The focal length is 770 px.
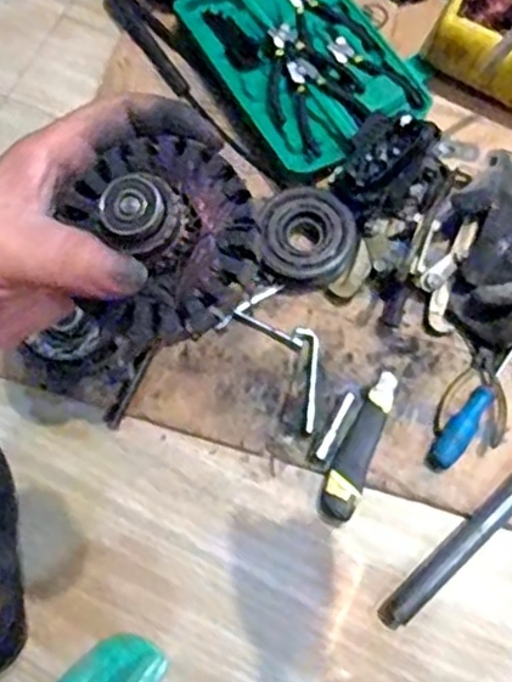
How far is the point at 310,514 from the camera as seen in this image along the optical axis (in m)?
0.805

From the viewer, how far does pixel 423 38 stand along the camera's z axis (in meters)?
0.959

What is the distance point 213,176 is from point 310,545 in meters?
0.580

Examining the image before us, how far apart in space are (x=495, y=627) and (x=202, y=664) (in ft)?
0.961

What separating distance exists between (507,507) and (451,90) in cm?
49.8

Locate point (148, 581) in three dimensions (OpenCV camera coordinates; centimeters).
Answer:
(-11.0, 24.7, 79.3)

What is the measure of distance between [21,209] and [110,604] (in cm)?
60.4

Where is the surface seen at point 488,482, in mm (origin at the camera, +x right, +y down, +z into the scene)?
(242, 147, 807)

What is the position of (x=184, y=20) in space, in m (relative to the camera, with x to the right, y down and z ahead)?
(-0.093, -0.415, 0.974)

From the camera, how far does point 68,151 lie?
0.971 ft

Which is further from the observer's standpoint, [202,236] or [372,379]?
[372,379]

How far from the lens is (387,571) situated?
0.792 meters

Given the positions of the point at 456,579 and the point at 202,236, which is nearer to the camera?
the point at 202,236

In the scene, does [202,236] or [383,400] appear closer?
[202,236]

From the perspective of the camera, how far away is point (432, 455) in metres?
0.812

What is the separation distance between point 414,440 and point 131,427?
0.304m

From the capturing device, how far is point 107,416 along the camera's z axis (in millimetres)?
839

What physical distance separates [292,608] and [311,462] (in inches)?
5.80

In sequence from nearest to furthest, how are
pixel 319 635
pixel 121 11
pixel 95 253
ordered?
pixel 95 253, pixel 319 635, pixel 121 11

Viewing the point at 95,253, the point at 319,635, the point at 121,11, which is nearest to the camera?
the point at 95,253

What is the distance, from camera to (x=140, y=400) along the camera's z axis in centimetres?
84.3

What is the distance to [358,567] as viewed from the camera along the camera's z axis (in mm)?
790

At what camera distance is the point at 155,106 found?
300mm
